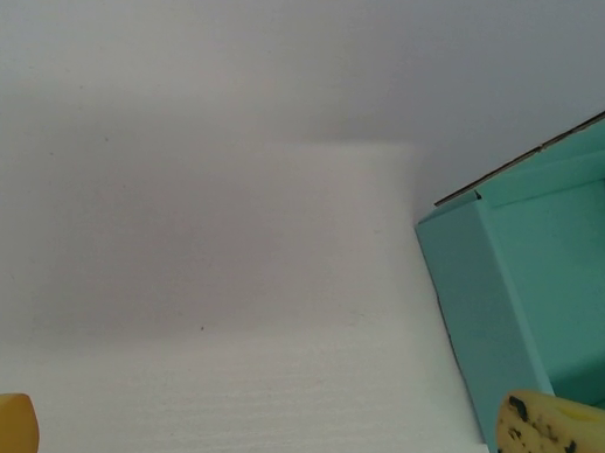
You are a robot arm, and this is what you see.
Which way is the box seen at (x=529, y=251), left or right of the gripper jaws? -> right
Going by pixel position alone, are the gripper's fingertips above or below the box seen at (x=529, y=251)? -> below
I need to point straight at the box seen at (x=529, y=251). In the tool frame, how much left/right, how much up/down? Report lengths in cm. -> 12.3 centimeters right, then 2.4 centimeters down
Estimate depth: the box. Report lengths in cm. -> 21.3 centimeters
